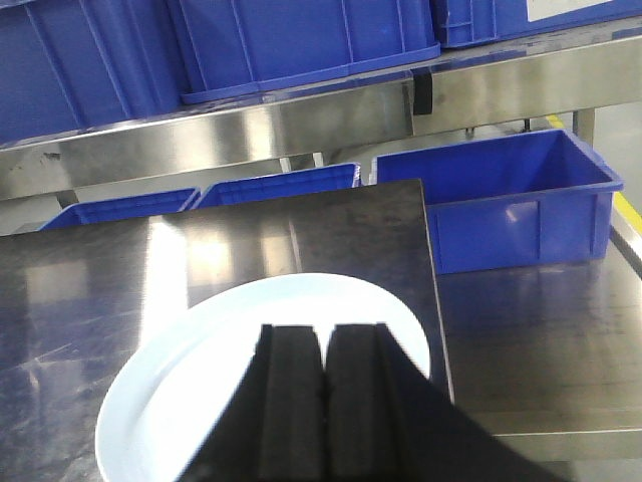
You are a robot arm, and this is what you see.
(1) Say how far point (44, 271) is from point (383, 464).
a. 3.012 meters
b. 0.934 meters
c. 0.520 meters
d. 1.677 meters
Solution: c
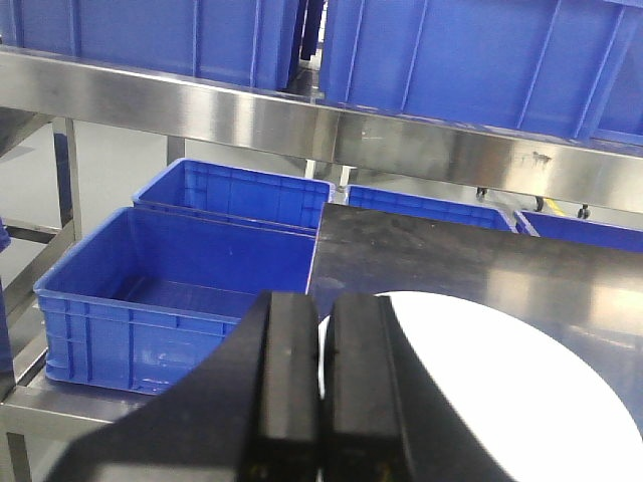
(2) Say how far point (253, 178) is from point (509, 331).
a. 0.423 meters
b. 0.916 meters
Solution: b
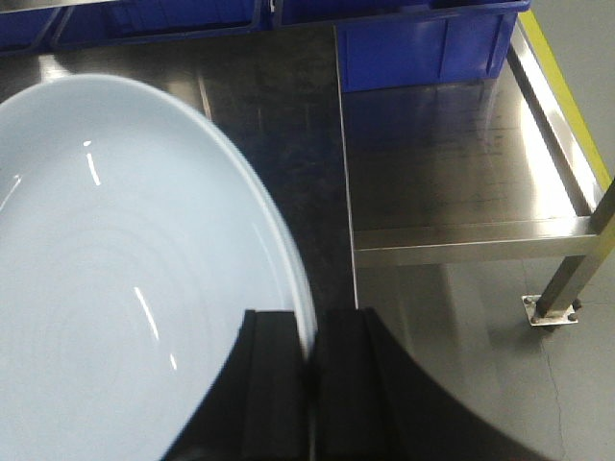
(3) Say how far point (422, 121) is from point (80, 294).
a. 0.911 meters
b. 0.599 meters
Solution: a
